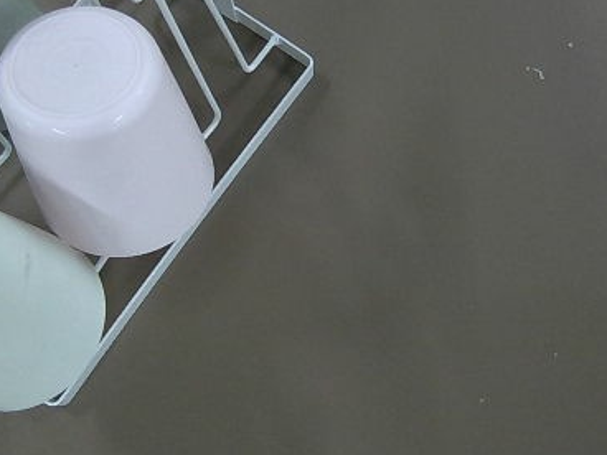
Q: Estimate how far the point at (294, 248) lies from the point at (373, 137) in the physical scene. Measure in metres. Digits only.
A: 0.075
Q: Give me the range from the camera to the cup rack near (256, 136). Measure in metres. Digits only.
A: 0.417
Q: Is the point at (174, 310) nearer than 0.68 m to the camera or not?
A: yes
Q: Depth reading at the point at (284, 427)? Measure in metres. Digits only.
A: 0.386
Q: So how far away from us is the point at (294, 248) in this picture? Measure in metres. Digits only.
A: 0.407
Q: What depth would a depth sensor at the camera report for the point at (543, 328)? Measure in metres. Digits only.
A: 0.395
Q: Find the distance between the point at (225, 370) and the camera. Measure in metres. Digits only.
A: 0.393
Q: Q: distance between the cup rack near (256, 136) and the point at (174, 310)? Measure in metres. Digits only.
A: 0.103
